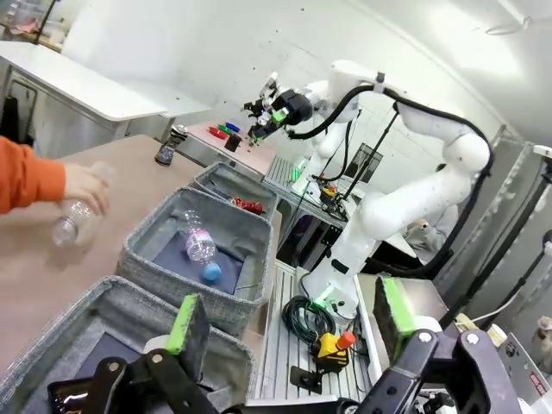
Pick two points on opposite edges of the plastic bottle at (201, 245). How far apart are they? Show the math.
True size ≈ 5.6 cm
Endpoints: (187, 253), (212, 240)
Apparent size = √((212 - 187)² + (253 - 240)²) = 28 px
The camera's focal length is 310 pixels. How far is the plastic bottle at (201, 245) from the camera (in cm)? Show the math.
Distance from the camera = focal length · true size / apparent size = 310 · 5.6 / 28 = 62.0 cm
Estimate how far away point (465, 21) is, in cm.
206.7
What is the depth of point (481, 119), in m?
3.202
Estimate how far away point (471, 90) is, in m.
3.073
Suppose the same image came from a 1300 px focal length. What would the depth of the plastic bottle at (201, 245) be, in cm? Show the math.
Distance from the camera = focal length · true size / apparent size = 1300 · 5.6 / 28 = 260.0 cm
